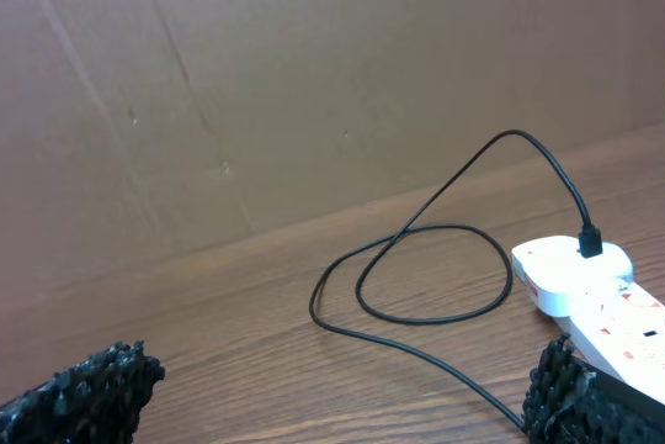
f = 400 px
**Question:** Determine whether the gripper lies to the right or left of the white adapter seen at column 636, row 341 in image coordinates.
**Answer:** left

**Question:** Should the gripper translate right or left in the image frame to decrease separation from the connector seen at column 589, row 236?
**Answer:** right

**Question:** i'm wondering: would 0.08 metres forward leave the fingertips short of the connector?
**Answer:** yep

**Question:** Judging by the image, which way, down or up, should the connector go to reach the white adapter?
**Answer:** down

